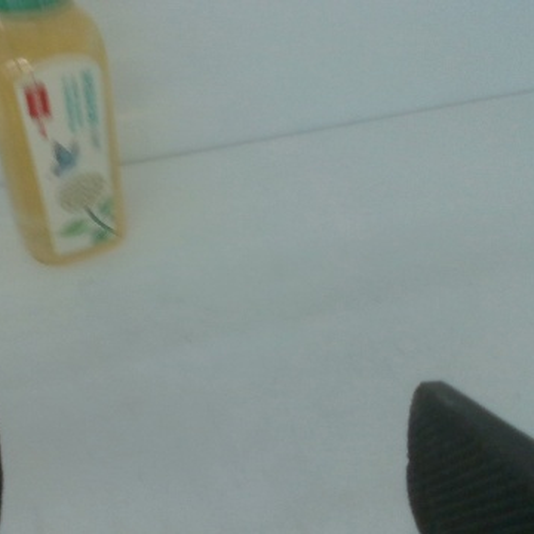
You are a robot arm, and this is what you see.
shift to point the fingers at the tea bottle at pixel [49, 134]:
6.7 cm left; 1.0 cm up
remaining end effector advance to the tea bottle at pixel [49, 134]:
23.1 cm
